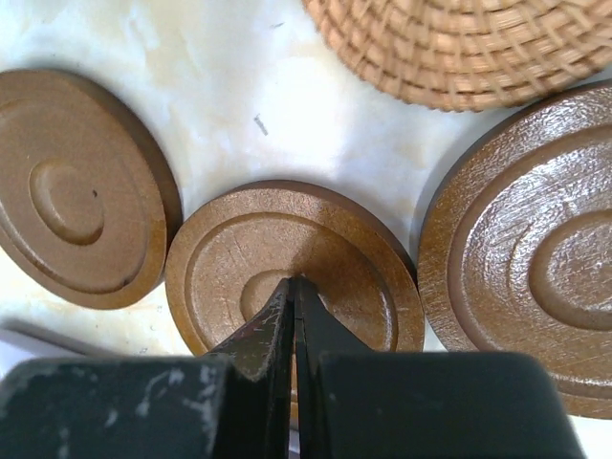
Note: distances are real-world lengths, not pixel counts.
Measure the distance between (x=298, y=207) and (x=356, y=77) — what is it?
0.046 meters

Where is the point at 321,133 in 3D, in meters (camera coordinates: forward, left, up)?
(0.128, -0.005, 0.034)

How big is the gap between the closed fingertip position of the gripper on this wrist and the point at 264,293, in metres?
0.016

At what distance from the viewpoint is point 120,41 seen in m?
0.136

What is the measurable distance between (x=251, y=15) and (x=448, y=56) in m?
0.063

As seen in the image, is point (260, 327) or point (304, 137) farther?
point (304, 137)

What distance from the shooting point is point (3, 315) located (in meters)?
0.229

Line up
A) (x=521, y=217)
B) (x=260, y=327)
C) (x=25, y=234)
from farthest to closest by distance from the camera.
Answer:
(x=25, y=234) > (x=521, y=217) > (x=260, y=327)

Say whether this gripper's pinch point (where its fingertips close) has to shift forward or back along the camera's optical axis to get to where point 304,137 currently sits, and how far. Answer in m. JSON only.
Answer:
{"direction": "back", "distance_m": 0.019}

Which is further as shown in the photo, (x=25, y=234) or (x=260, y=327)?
(x=25, y=234)

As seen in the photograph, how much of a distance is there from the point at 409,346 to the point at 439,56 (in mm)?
100

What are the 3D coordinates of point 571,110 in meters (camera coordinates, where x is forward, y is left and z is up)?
(0.099, -0.071, 0.033)

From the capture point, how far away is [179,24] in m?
0.127

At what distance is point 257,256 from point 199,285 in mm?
33

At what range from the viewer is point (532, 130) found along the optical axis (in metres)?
0.103

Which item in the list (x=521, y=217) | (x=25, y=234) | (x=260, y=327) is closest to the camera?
(x=260, y=327)

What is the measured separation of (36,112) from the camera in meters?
0.148

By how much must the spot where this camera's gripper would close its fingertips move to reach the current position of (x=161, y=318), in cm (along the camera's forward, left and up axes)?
(3.9, 6.9, -2.3)

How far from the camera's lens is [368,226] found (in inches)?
5.02

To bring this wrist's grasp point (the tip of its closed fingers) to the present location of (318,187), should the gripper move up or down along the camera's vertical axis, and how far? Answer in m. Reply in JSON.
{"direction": "up", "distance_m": 0.036}

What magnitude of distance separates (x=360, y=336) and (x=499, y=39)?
0.357 feet

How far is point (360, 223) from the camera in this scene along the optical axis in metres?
0.128

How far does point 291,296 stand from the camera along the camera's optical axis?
12.0cm

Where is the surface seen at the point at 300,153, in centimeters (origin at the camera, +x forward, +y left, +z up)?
(13.2, 0.2, 2.8)

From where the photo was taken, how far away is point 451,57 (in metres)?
0.104

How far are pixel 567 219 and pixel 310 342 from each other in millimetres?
89

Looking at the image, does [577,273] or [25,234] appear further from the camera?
[25,234]
